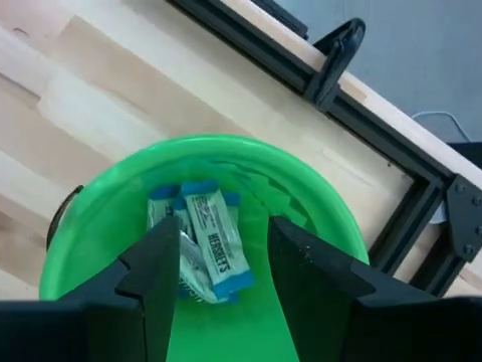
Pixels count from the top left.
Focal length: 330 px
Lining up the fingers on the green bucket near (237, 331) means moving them 0.016 m right and 0.133 m down.
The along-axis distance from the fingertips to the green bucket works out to 0.089 m.
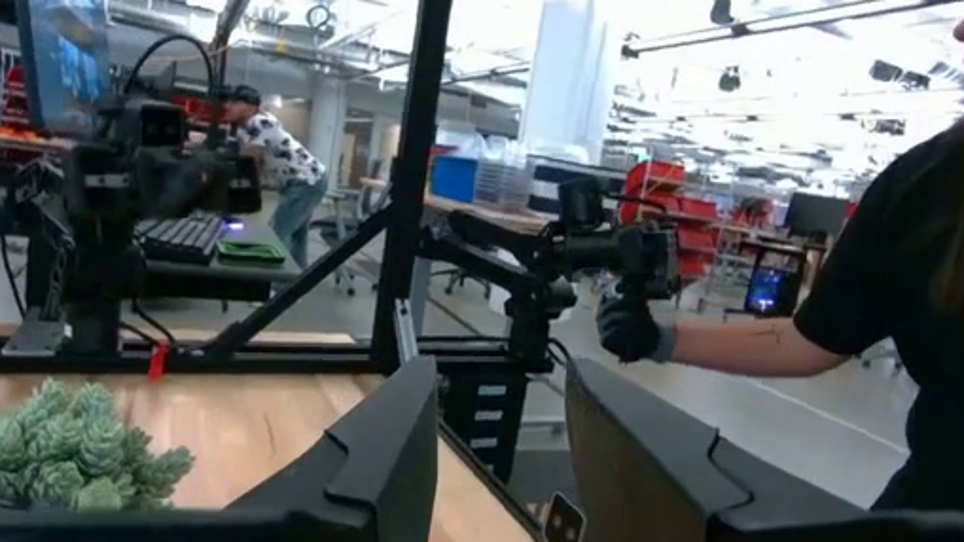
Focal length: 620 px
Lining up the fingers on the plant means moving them 0.197 m left and 0.125 m down.
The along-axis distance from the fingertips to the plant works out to 0.146 m.
